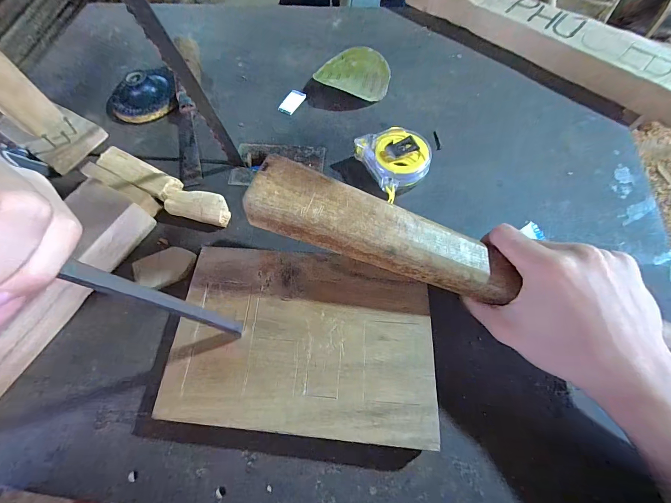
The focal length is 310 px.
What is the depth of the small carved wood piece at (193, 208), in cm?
32.5
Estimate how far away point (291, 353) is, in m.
0.248
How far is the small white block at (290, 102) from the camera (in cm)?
40.6
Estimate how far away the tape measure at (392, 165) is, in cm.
33.6
